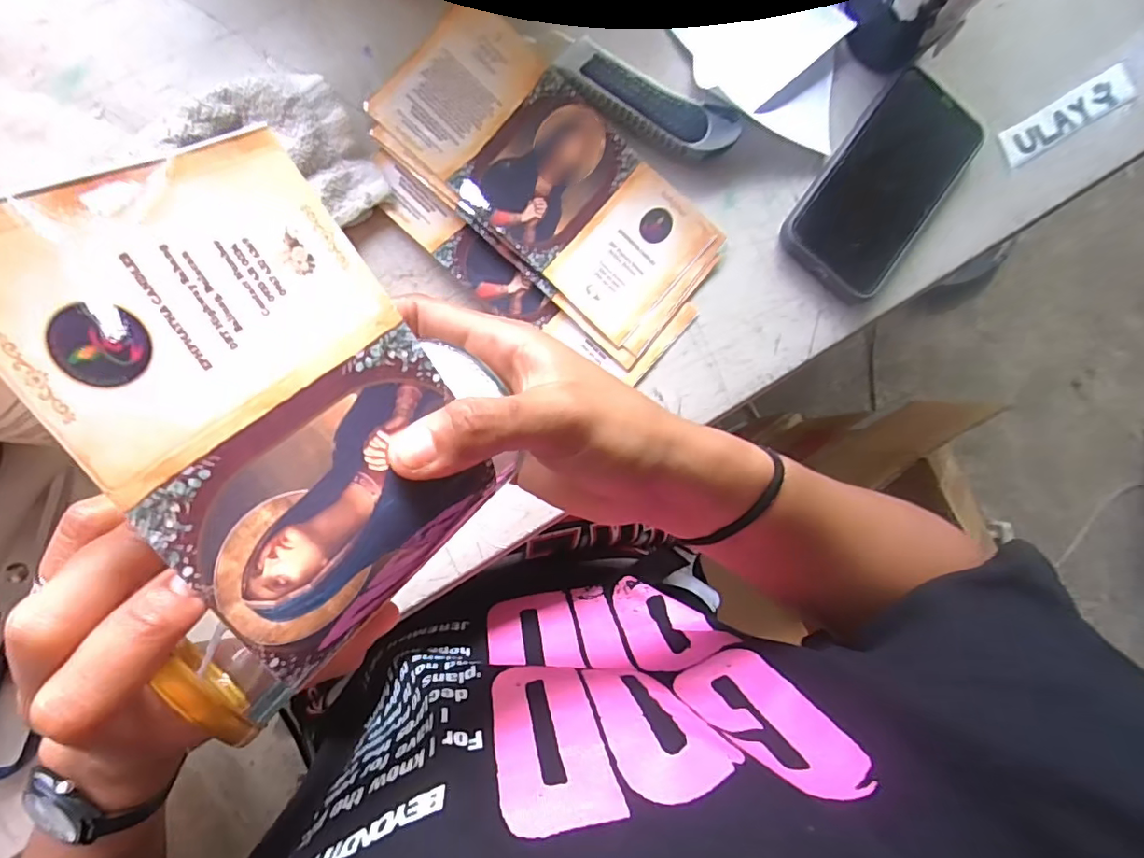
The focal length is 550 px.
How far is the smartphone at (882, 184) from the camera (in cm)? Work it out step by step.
Opposite edges: (950, 95), (813, 276)
Actual size parallel to the image plane ≈ 15.0 cm
Size in the image = sqrt((950 - 813)^2 + (276 - 95)^2) = 227 px
Distance = focal length * actual size / size in the image = 550 * 15.0 / 227 = 36.3 cm
